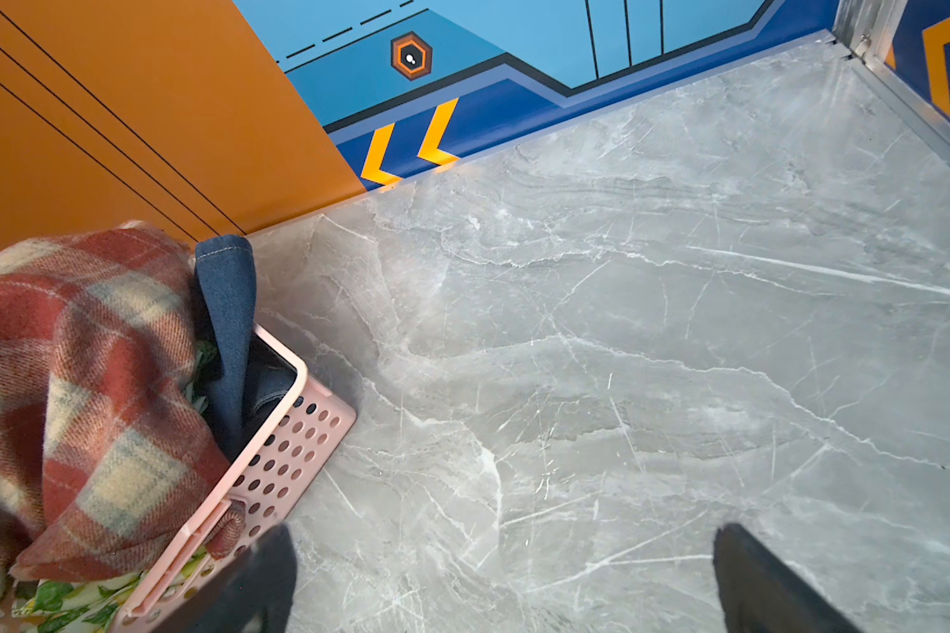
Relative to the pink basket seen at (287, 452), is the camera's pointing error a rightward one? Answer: yes
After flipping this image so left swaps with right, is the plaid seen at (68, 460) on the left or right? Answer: right
